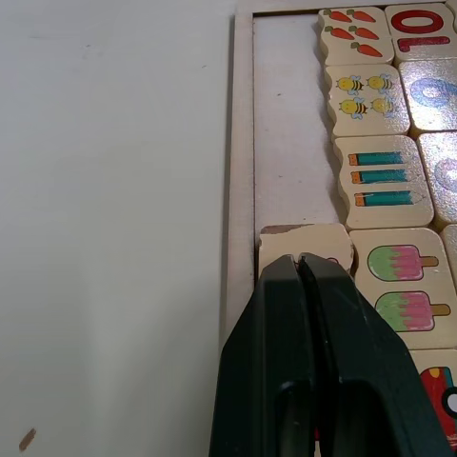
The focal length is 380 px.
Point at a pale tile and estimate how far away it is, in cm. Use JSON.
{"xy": [306, 241], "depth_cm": 11.3}
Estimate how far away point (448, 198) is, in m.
0.118
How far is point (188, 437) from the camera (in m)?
0.095
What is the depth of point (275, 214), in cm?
12.1
